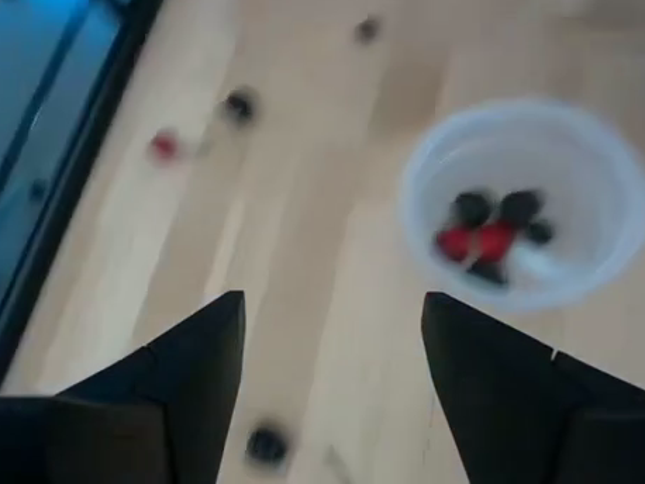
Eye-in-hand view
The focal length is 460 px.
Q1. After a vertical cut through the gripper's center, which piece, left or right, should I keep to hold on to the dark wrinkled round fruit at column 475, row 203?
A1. right

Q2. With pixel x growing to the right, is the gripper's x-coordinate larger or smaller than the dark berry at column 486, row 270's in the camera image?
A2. smaller

